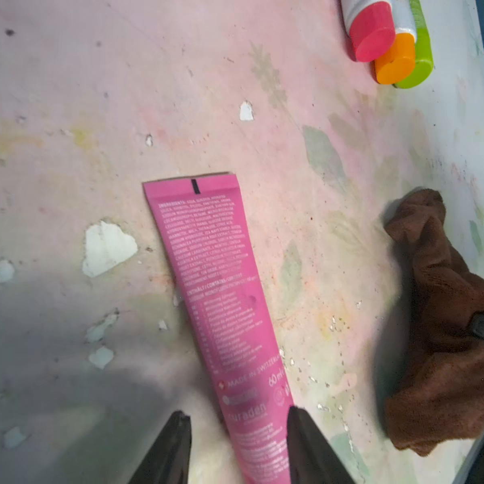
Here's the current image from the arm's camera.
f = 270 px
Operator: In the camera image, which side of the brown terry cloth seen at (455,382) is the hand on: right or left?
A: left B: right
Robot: A: left
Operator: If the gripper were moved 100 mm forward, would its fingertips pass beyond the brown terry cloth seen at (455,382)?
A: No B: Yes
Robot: B: Yes
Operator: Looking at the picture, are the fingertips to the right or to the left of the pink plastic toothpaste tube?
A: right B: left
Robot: A: right
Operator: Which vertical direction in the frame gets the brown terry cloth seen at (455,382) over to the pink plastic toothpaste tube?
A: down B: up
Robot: B: up
